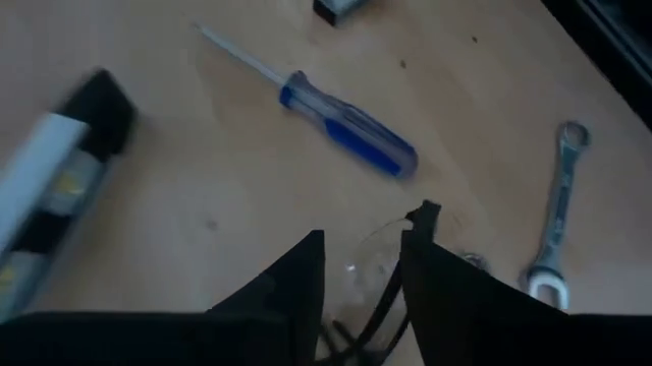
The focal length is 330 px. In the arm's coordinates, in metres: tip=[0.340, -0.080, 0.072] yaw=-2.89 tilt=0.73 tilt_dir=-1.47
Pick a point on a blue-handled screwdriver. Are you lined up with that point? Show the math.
Blue-handled screwdriver: at (346, 128)
Going straight down, the gripper lands at: (329, 269)
Offset right in the image ~ 0.009 m
Offset up in the image ~ 0.083 m
Image right, in the arm's axes = (cos(yaw), sin(yaw)) = (cos(-2.89), sin(-2.89)) = (-0.969, -0.249)
Image up, in the arm's axes = (-sin(yaw), cos(yaw)) = (0.249, -0.969)
Move = offset right * image right + offset up * image up = 0.009 * (-0.969, -0.249) + 0.083 * (0.249, -0.969) = (0.012, -0.083) m
New position = tip + move = (0.340, -0.080) + (0.012, -0.083) = (0.352, -0.163) m
Distance to move = sqrt(0.012**2 + (-0.083)**2) = 0.084 m
Lined up (within 0.02 m)? 0.084 >= 0.02, so no
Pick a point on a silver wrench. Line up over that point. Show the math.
Silver wrench: at (555, 220)
Going straight down, the gripper lands at: (329, 269)
Offset right in the image ~ 0.151 m
Offset up in the image ~ 0.034 m
Image right, in the arm's axes = (cos(yaw), sin(yaw)) = (cos(-2.89), sin(-2.89)) = (-0.969, -0.249)
Image up, in the arm's axes = (-sin(yaw), cos(yaw)) = (0.249, -0.969)
Move = offset right * image right + offset up * image up = 0.151 * (-0.969, -0.249) + 0.034 * (0.249, -0.969) = (-0.138, -0.071) m
New position = tip + move = (0.340, -0.080) + (-0.138, -0.071) = (0.202, -0.151) m
Distance to move = sqrt((-0.138)**2 + (-0.071)**2) = 0.155 m
Already lined up (within 0.02 m)? 0.155 >= 0.02, so no
